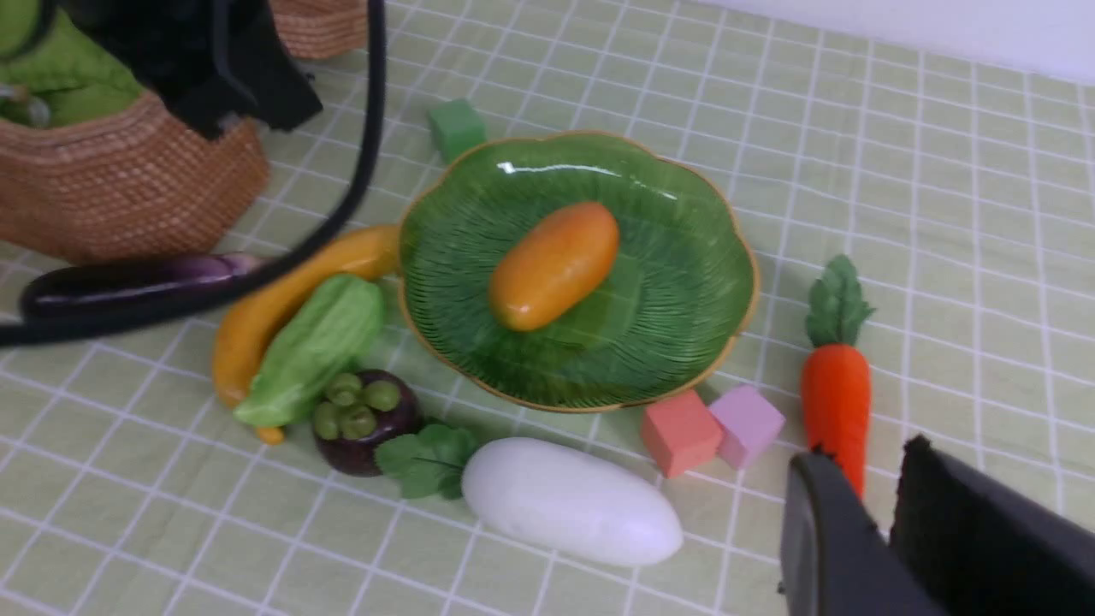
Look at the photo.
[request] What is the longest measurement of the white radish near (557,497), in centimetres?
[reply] 12.8 cm
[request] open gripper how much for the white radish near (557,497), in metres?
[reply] 0.054 m
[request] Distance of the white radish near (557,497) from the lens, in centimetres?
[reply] 42.7 cm
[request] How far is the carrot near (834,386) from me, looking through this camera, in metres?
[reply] 0.485 m
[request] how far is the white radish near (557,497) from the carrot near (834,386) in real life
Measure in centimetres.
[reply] 19.0 cm
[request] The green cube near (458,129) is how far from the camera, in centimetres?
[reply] 61.9 cm
